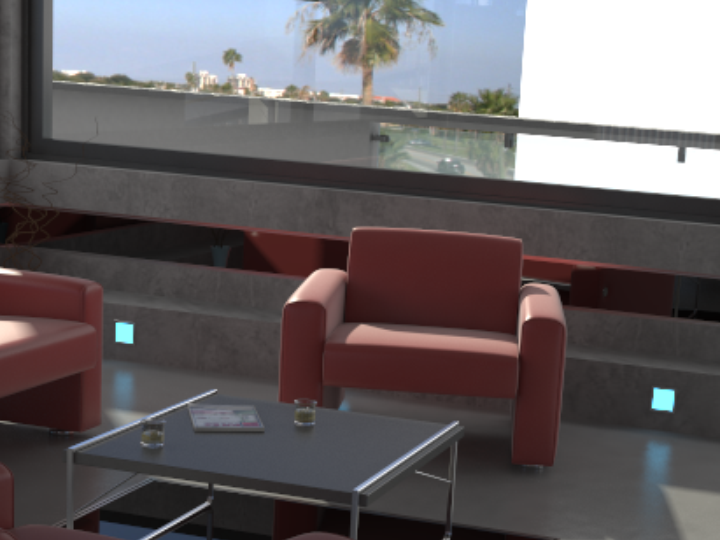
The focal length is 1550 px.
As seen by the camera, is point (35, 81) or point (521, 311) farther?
point (35, 81)

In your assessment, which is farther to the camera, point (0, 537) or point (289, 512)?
point (289, 512)

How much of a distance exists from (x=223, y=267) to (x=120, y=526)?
3196mm

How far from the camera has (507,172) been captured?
8.10m

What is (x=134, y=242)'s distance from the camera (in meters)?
8.68

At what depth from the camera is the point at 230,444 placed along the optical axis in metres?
4.97

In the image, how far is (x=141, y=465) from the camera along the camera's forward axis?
185 inches

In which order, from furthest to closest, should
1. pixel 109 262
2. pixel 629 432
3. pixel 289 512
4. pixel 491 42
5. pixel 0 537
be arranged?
1. pixel 109 262
2. pixel 491 42
3. pixel 629 432
4. pixel 289 512
5. pixel 0 537

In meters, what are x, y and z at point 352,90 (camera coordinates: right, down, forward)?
(-0.03, -0.94, 8.35)

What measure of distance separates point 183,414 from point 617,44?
11.6 ft

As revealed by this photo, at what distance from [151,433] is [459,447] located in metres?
2.24

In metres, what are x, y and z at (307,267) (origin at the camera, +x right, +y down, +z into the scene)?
(-0.28, -0.01, 8.35)

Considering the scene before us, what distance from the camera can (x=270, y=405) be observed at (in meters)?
5.56

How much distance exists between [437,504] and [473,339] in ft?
3.08

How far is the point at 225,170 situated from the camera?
8601 mm

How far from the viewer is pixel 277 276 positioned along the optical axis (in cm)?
842

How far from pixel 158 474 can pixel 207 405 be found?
764 millimetres

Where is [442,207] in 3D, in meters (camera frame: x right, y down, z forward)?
(0.43, -0.32, 8.05)

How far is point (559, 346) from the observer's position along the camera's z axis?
250 inches

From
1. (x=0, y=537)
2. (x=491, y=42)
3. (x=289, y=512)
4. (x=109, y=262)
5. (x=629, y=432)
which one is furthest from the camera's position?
(x=109, y=262)

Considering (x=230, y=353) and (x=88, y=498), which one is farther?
(x=230, y=353)

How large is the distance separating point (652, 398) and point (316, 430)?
2.66m

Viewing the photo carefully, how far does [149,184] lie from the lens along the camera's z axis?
8.62 m
